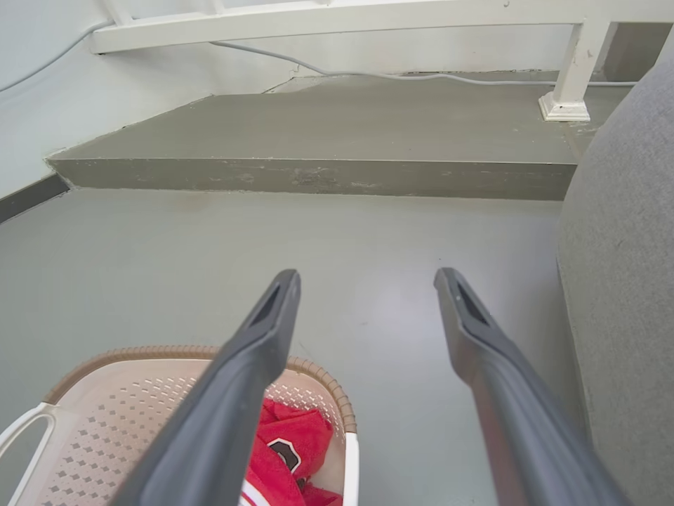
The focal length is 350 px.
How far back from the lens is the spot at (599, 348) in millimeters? 240 mm or so.
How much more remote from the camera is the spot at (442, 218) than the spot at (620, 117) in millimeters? It's 273 mm deeper.
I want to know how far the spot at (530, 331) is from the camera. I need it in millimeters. Roughly 396 mm from the viewpoint.
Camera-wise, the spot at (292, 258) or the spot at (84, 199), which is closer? Closer: the spot at (292, 258)
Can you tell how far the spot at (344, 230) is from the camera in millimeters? Somewhere near 547 mm.
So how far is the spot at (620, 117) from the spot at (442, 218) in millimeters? About 285 mm, straight-line.
